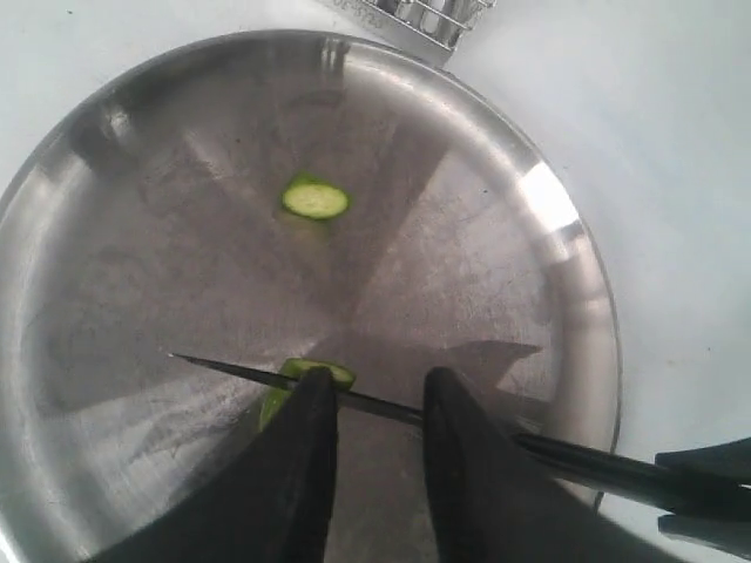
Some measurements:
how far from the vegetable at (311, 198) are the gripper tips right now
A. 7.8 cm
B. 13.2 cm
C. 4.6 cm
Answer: B
